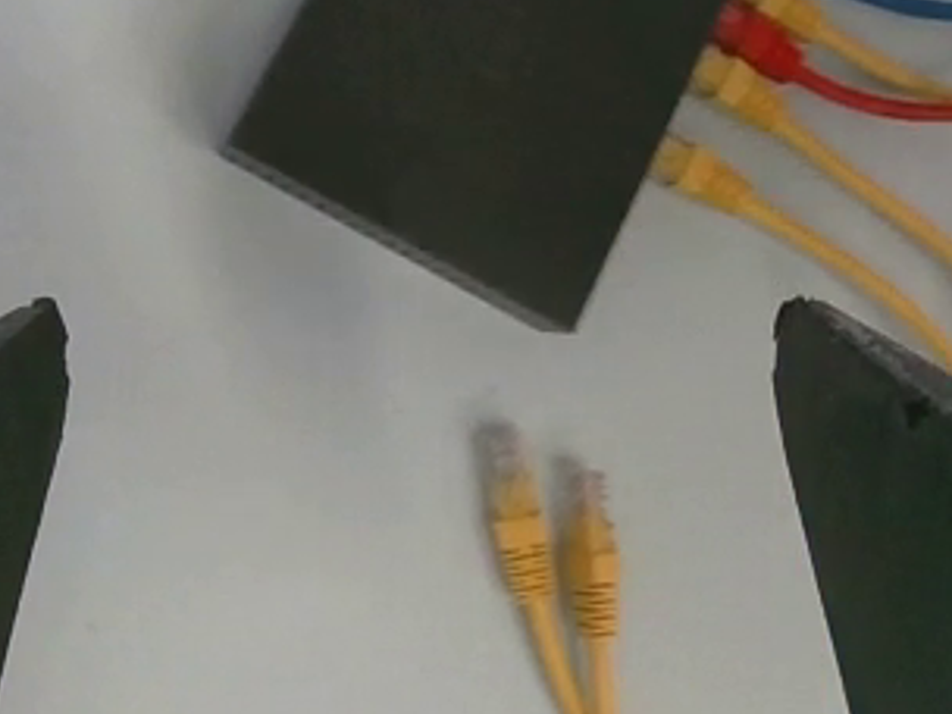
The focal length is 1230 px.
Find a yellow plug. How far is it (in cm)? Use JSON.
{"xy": [521, 533], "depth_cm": 31.6}
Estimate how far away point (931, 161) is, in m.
0.375
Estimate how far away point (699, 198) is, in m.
0.338
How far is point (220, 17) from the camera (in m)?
0.315
